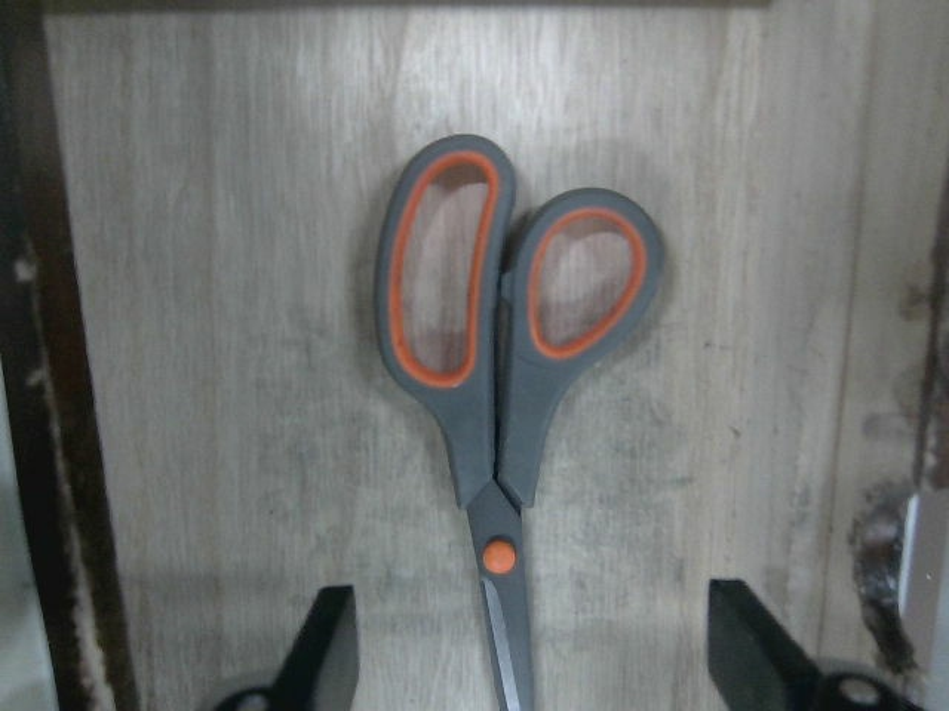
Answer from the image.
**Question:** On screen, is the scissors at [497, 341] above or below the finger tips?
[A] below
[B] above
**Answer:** [B]

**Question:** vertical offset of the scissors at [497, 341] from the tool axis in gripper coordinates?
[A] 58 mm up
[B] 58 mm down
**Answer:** [A]

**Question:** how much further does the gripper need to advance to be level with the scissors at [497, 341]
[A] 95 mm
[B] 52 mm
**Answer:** [B]

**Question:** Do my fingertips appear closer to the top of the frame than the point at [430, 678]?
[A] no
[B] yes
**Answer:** [B]

